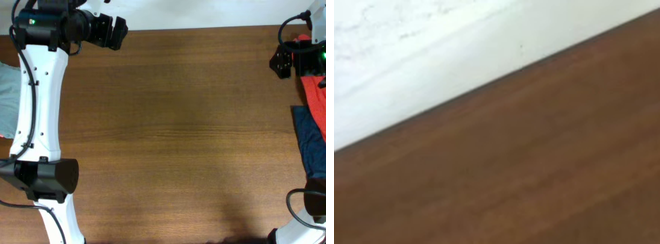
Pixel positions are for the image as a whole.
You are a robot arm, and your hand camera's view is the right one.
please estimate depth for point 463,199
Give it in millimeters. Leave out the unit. 438
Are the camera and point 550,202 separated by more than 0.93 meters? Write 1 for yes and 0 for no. 0
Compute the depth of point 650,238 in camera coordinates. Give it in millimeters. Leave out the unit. 389
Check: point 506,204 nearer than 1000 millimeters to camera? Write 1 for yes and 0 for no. 1
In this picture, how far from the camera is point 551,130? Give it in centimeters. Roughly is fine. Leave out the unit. 44
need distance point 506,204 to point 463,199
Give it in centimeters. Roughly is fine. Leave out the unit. 4
